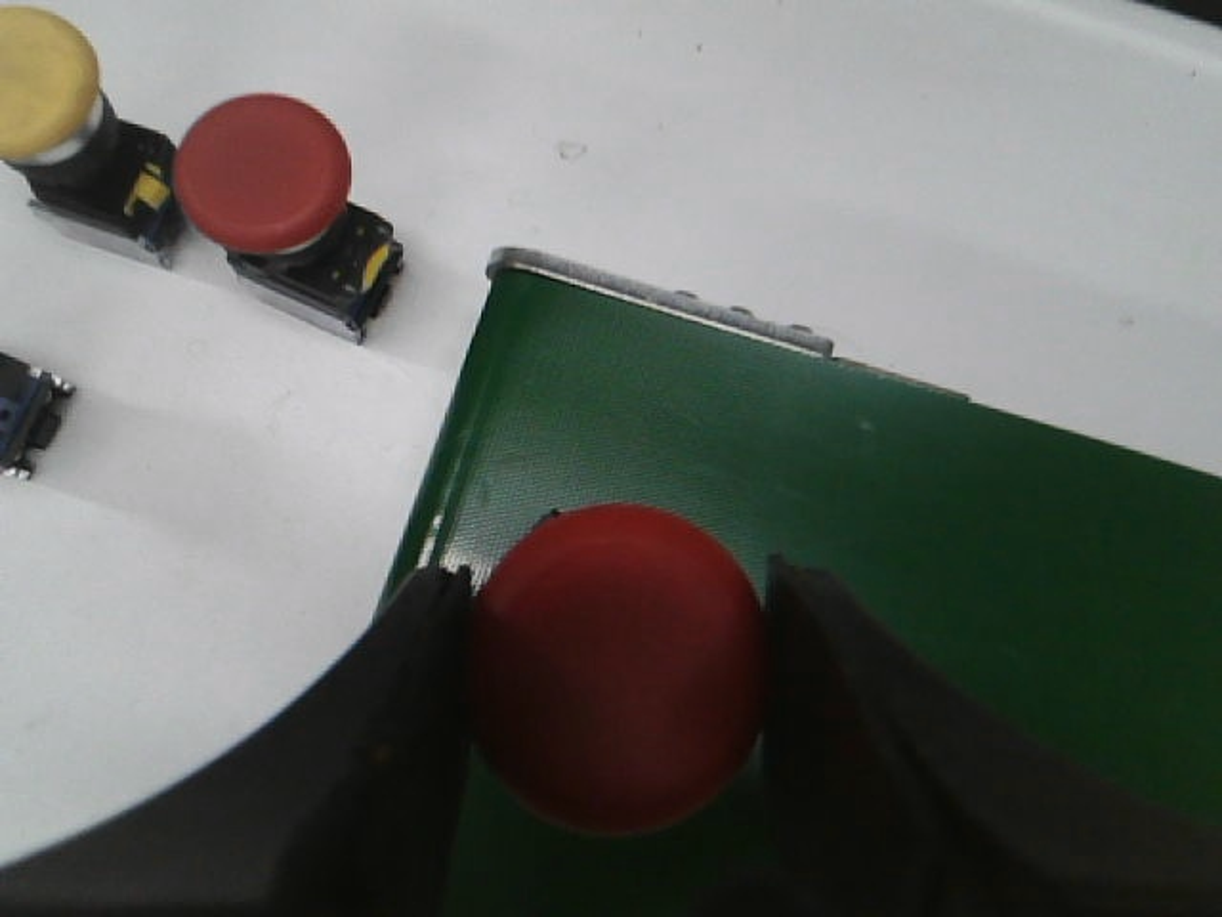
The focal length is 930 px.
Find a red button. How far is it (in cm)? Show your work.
Location: (615, 669)
Edge pixels: (616, 503), (616, 833)
Size in pixels = 833 - 503 = 330 px
Physical size ≈ 4.0 cm
Depth = focal length · physical size / size in pixels = 930 · 4.0 / 330 = 11.3 cm
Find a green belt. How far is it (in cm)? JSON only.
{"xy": [917, 554], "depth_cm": 20.3}
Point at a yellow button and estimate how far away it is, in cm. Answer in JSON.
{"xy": [42, 81], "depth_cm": 20.7}
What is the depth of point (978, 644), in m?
0.200
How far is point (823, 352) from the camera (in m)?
0.211
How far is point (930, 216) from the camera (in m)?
0.298
